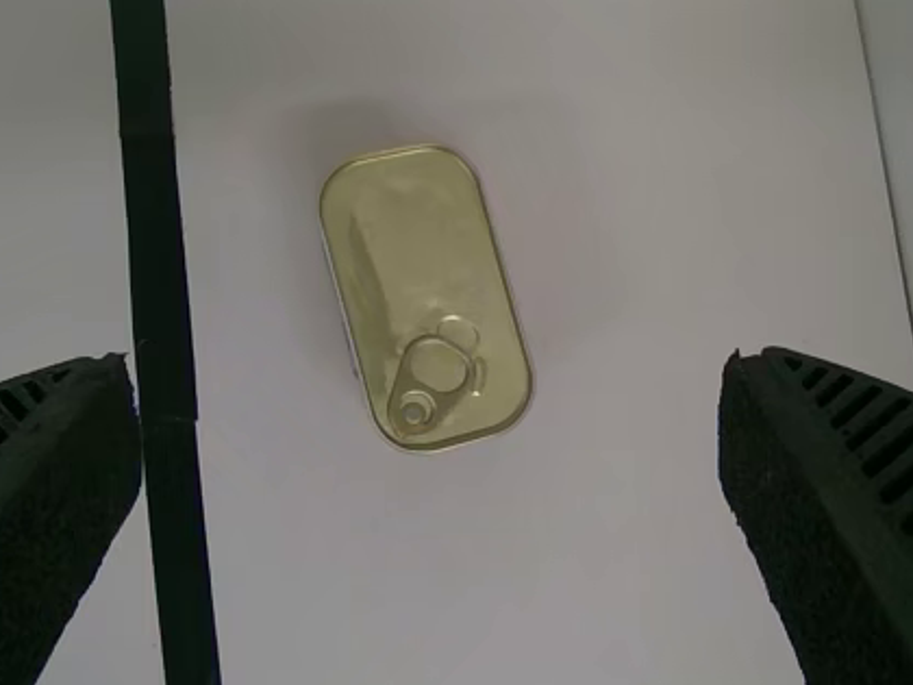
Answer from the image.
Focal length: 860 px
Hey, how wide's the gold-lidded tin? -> 5.4 centimetres
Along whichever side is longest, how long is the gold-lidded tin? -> 10.0 centimetres
